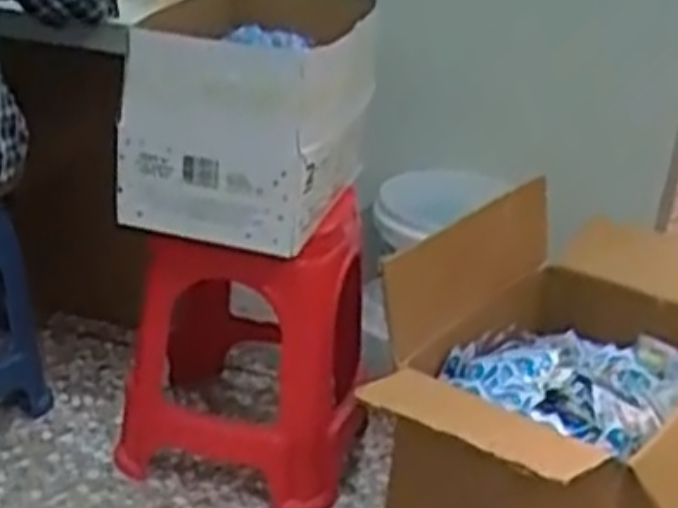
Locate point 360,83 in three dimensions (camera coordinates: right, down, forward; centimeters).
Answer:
(2.9, -23.7, 156.8)

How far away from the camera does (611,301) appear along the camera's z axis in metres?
2.020

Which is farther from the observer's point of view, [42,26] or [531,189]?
[531,189]

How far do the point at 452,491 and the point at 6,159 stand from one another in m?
0.862

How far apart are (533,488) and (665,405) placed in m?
0.422

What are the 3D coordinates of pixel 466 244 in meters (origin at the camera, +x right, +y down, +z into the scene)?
(0.194, -0.014, 1.739)

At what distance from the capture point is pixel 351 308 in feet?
5.722

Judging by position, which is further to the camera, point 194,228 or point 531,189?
point 531,189

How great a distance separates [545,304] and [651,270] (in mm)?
321

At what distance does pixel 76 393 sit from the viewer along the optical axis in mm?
2027

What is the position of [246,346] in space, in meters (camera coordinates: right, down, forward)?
(-0.176, 0.176, 2.105)

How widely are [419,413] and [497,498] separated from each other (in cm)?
19.5

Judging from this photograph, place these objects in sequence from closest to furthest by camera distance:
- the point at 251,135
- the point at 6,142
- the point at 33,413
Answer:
1. the point at 251,135
2. the point at 6,142
3. the point at 33,413

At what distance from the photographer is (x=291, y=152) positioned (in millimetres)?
1475

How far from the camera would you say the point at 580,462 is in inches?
56.21

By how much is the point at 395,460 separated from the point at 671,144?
0.936 metres

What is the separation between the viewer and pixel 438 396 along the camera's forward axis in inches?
63.11

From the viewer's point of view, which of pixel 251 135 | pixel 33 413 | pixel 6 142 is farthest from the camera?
pixel 33 413

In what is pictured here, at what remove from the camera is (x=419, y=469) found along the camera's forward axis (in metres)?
1.770

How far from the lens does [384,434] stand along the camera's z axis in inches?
76.74

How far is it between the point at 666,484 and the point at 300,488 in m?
0.552

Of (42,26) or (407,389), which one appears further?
(42,26)

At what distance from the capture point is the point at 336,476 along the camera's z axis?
5.923ft
